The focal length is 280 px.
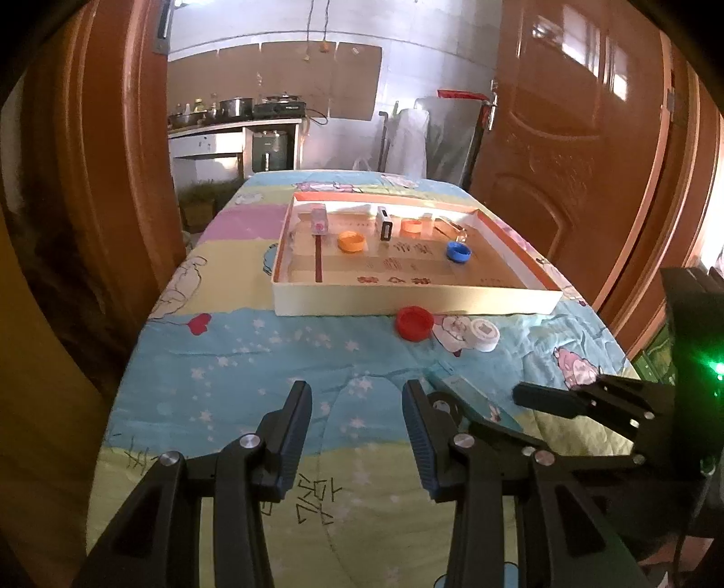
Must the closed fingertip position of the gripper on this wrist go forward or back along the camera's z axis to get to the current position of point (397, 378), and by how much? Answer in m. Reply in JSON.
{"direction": "forward", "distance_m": 0.059}

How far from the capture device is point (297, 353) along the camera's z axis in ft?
0.64

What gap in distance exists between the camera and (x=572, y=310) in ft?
0.94

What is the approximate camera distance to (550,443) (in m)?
0.15

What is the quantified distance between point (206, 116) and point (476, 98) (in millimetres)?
1602

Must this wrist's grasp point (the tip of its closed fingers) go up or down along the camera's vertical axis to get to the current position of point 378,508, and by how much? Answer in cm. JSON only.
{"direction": "down", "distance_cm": 6.8}

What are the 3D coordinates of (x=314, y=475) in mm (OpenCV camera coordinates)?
(-24, 87, 132)

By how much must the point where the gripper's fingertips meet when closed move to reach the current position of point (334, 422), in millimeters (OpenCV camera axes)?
(-15, 30, 28)

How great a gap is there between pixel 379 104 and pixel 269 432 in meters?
2.28

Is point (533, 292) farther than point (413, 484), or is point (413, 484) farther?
point (533, 292)

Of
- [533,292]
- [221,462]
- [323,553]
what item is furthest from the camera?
[533,292]

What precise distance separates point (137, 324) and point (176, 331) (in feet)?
0.18

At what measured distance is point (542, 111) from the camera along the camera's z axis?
551 millimetres

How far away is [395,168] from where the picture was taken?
1.41 metres

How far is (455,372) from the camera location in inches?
7.68

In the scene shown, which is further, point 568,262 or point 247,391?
point 568,262

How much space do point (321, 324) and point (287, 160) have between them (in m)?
1.70

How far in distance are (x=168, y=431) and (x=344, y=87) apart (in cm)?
224.3

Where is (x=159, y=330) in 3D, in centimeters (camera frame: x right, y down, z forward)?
(-16.7, 1.2, 18.9)

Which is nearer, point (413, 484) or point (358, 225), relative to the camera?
point (413, 484)

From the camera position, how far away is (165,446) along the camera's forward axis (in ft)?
0.41

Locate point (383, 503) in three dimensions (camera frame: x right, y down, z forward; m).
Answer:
(0.013, 0.101, 0.125)

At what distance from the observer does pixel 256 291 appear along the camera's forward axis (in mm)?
240

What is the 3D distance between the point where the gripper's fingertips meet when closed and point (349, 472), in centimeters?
5.2

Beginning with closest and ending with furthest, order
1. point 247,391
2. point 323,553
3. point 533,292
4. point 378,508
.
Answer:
1. point 323,553
2. point 378,508
3. point 247,391
4. point 533,292

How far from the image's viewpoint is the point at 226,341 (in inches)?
7.58

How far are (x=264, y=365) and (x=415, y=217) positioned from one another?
0.33 meters
